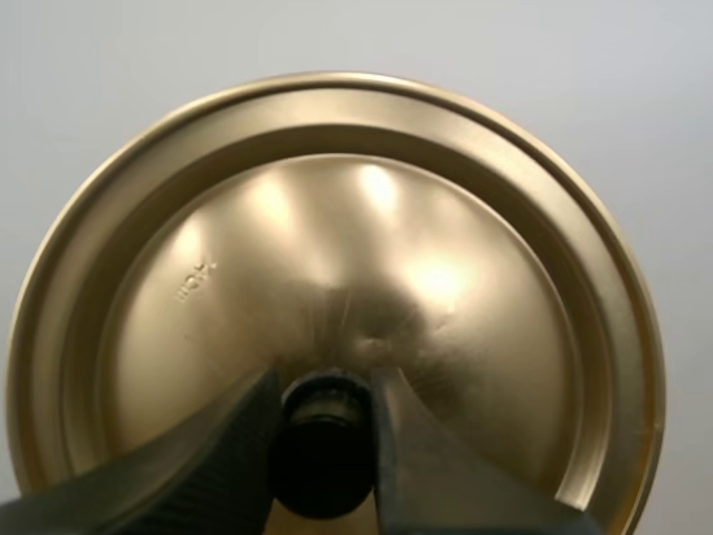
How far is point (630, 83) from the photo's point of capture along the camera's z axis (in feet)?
1.276

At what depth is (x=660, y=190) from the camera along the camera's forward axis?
408 millimetres

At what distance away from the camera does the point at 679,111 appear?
398 mm

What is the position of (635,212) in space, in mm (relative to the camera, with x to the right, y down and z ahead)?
(234, -46, 410)

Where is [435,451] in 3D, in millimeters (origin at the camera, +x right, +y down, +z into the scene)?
(12, 28, 76)

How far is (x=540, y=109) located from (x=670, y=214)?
0.486ft

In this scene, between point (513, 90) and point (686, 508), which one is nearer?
point (513, 90)

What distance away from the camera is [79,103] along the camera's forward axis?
378mm

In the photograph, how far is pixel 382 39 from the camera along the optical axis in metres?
0.369

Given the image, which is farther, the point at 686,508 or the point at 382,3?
the point at 686,508

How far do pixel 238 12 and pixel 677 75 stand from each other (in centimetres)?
34.7

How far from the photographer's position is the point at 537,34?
37.9 cm

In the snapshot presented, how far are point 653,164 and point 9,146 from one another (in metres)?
0.501

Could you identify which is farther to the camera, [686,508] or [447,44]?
[686,508]

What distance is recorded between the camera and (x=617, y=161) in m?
0.399

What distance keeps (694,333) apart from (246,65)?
1.431 feet

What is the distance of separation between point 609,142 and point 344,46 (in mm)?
223

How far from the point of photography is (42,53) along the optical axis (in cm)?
37.2

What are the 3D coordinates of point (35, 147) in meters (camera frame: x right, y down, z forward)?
(-0.237, -0.089, 0.380)

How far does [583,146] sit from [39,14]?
1.371 feet

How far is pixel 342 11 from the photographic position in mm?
364
